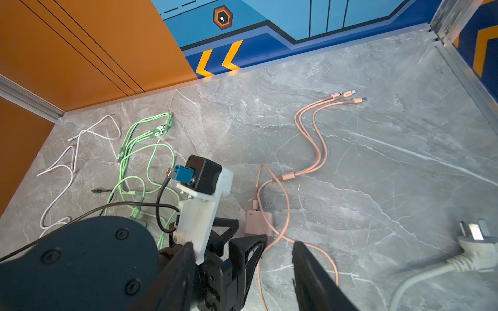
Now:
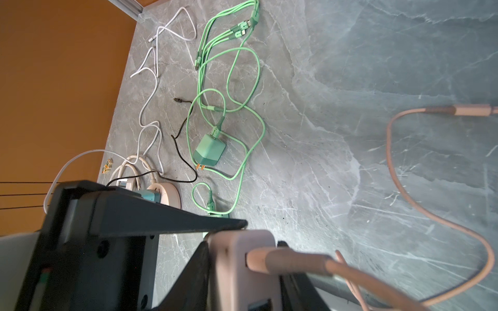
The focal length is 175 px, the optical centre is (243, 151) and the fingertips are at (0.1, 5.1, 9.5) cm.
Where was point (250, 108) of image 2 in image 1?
[168, 187]
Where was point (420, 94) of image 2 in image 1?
[265, 163]
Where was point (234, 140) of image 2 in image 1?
[154, 217]
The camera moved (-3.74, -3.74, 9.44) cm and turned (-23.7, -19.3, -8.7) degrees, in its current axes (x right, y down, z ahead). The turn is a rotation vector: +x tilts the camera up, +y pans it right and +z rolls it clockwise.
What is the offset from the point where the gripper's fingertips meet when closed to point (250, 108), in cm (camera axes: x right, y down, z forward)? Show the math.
Same point in image 1: (168, 187)
Lens distortion: small
Without the rotation = (168, 187) rotated by (23.7, 19.3, 8.7) degrees = (232, 106)
Disparity in x = 232 − 250 = -18 px
Pixels from centre = 232 − 243 = -11 px
Depth = (focal length × move right − pixels from centre × move ahead) / disparity = (175 × (-3.74) − (-11) × 9.44) / (-18) = (-654.5 − (-103.84)) / (-18) = -550.66 / (-18) = 30.6 cm
Right of the camera ≈ 1.3 cm
Down from the camera ≈ -7.1 cm
Offset = (right, down, depth) − fingertips = (1.3, -7.1, 30.6) − (0.1, 5.1, 9.5) = (1.2, -12.2, 21.1) cm
Between the fingers? no
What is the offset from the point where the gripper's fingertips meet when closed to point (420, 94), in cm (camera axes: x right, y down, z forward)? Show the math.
Same point in image 1: (265, 163)
Lens distortion: small
Without the rotation = (265, 163) rotated by (23.7, 19.3, 8.7) degrees = (338, 94)
Disparity in x = 338 − 420 = -82 px
Pixels from centre = 338 − 243 = 95 px
Depth = (focal length × move right − pixels from centre × move ahead) / disparity = (175 × (-3.74) − 95 × 9.44) / (-82) = (-654.5 − 896.8) / (-82) = -1551.3 / (-82) = 18.9 cm
Right of the camera ≈ 19.3 cm
Down from the camera ≈ -5.8 cm
Offset = (right, down, depth) − fingertips = (19.3, -5.8, 18.9) − (0.1, 5.1, 9.5) = (19.2, -10.9, 9.4) cm
Between the fingers? no
